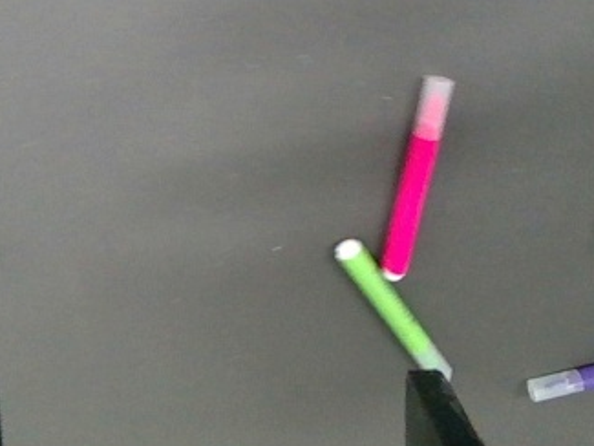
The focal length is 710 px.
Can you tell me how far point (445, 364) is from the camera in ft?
1.668

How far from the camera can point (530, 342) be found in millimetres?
517

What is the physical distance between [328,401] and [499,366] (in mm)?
124

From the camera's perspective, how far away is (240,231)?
440 millimetres

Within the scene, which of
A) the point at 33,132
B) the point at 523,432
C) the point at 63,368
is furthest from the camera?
the point at 523,432

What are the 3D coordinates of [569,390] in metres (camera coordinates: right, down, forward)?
(0.192, 0.117, 0.529)

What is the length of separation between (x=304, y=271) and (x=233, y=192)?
0.073m

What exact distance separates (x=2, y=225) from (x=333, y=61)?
0.218 meters

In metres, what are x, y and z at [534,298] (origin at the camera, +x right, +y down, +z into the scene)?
(0.160, 0.050, 0.499)

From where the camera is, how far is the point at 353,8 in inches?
15.17

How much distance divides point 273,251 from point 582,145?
0.203m

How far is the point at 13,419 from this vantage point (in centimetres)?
48.1

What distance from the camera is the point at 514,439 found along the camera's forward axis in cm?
55.9

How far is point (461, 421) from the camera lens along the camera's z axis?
13.3 cm

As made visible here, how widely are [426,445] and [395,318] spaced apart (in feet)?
1.113

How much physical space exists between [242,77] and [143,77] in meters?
0.055

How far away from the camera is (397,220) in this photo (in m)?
0.444

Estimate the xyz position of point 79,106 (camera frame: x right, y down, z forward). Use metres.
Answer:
(-0.122, -0.065, 0.387)

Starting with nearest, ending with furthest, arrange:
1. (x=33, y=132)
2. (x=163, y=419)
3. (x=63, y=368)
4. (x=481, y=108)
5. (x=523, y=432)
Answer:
(x=33, y=132)
(x=481, y=108)
(x=63, y=368)
(x=163, y=419)
(x=523, y=432)

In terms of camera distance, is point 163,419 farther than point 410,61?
Yes

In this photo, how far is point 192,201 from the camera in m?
0.425

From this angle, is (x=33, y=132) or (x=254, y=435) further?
(x=254, y=435)

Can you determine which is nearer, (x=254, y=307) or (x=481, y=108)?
(x=481, y=108)
